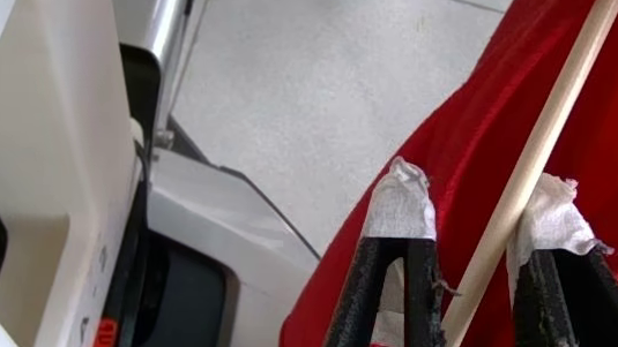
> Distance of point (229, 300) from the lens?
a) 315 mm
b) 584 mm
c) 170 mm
b
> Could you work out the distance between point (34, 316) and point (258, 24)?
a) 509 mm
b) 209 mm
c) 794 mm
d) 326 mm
c
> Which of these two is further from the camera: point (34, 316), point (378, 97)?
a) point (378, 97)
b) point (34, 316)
a
